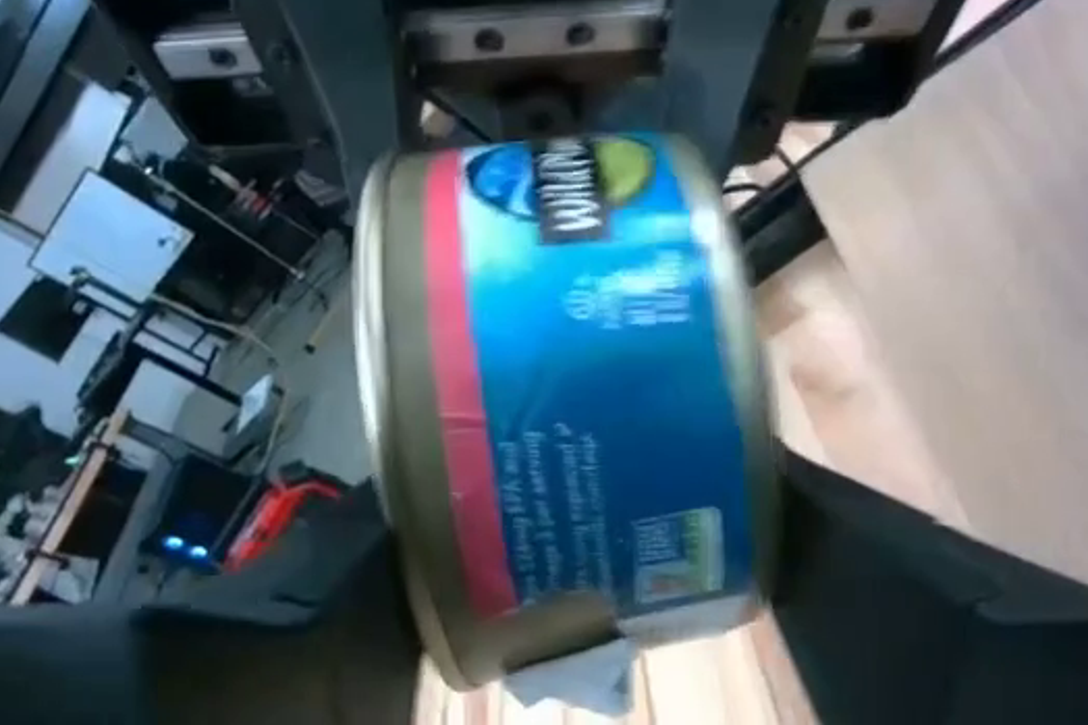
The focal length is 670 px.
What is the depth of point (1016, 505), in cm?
19.3
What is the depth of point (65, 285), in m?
3.696
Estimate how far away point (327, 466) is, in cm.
329.8
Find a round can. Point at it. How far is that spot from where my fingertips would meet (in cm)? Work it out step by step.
Where the fingertips would meet: pixel (591, 476), depth ≈ 11.0 cm
Round can: pixel (561, 383), depth ≈ 7.5 cm
Forward = object depth - fingertip depth = 7.5 - 11.0 = -3.5 cm
Right of the fingertips ≈ -0.6 cm
Down from the fingertips ≈ -1.6 cm
Total distance = sqrt(forward^2 + right^2 + down^2) = sqrt((-3.5)^2 + (-0.6)^2 + (-1.6)^2) = 3.9 cm
